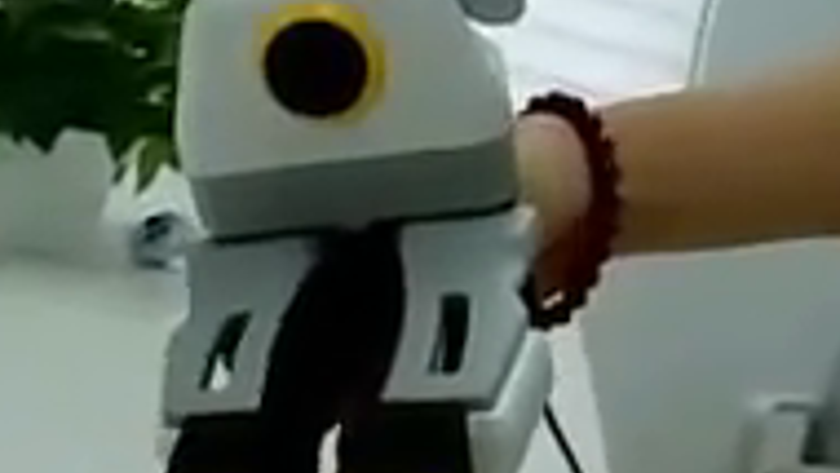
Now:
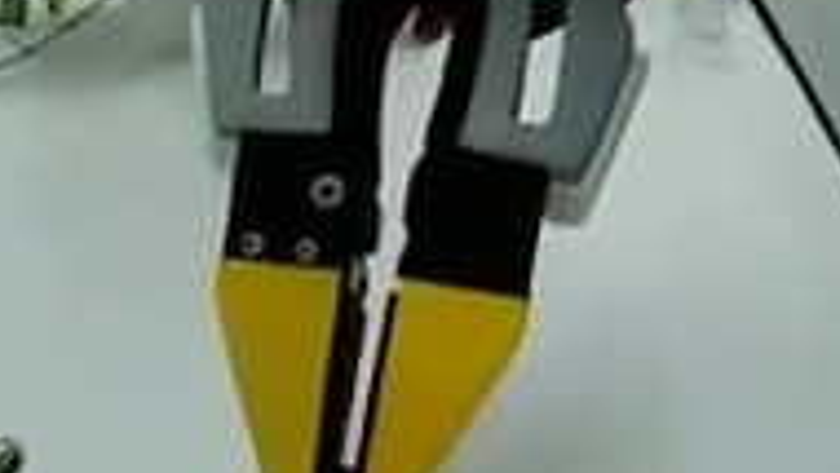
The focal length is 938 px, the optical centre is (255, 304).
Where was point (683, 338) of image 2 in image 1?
out of view
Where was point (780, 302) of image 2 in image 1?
out of view
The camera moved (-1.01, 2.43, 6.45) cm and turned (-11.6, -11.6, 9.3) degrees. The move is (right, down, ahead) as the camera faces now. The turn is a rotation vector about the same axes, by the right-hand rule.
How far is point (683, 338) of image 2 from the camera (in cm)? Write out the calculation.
Same point in image 1: out of view, so can't triangulate
Depth ≈ 31.8 cm
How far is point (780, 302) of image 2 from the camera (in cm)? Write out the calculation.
Same point in image 1: out of view, so can't triangulate
Depth ≈ 34.8 cm
